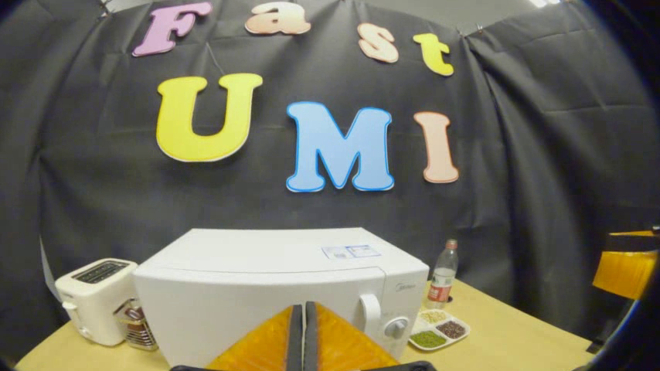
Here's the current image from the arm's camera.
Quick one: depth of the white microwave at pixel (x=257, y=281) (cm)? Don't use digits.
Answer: Twenty-seven centimetres.
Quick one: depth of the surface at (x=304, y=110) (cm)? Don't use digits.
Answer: Seventy-seven centimetres.
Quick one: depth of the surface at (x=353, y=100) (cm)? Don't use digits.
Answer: Eighty-two centimetres.
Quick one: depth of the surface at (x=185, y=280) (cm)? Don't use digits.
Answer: Twenty-four centimetres.
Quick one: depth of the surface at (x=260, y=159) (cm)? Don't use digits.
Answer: Seventy-one centimetres.
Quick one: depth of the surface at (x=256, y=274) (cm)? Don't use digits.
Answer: Twenty-eight centimetres.
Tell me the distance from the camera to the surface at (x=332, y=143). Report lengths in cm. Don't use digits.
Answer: Seventy-eight centimetres.
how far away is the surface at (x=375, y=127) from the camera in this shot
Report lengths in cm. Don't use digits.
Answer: Eighty-three centimetres.
